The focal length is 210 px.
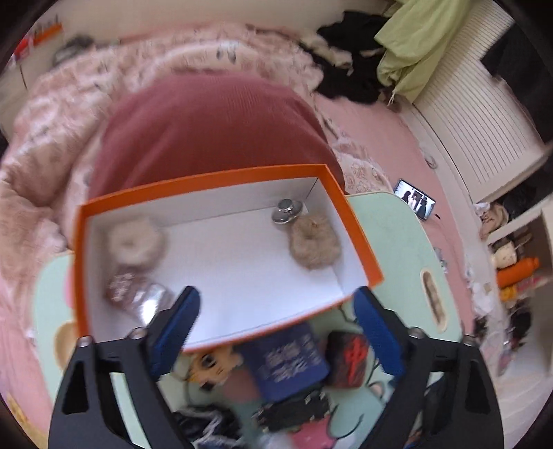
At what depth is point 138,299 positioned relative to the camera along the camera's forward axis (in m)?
0.15

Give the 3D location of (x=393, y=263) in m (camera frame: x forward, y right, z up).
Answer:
(0.254, 0.159, -0.042)

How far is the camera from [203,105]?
0.597 ft

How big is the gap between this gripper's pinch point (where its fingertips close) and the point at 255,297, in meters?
0.07

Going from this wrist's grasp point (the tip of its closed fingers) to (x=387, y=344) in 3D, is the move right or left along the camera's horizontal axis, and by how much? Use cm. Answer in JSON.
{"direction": "right", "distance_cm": 4.5}

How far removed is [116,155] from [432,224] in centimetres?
76.3

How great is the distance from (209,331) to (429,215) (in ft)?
2.25

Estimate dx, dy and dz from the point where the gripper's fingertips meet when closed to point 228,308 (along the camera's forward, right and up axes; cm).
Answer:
(5.4, -4.3, -3.6)

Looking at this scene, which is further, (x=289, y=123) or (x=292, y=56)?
(x=292, y=56)

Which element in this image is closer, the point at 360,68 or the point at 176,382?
the point at 176,382

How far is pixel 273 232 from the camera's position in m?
0.23

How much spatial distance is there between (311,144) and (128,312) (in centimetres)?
25.6

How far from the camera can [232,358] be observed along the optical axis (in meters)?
0.14

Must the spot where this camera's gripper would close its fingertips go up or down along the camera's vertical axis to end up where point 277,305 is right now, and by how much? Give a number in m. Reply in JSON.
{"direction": "down", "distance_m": 0.036}

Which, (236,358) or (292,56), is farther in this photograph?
(292,56)

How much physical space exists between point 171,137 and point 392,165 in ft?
2.11

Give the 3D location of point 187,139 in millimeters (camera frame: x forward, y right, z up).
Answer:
(177, -84, 88)

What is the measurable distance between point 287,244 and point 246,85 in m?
0.20

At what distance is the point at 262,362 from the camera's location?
6.01 inches

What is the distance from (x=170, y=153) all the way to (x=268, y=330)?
0.17 metres

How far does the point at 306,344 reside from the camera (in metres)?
0.17

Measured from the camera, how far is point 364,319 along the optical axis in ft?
0.30

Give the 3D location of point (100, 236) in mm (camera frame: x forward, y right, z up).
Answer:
(161, -176, -4)

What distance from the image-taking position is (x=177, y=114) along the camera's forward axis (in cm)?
17.5

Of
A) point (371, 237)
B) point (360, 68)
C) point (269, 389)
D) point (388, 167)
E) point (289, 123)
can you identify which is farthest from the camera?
point (360, 68)

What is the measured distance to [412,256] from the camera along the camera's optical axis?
268mm

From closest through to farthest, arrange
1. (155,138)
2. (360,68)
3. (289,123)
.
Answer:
(155,138) → (289,123) → (360,68)
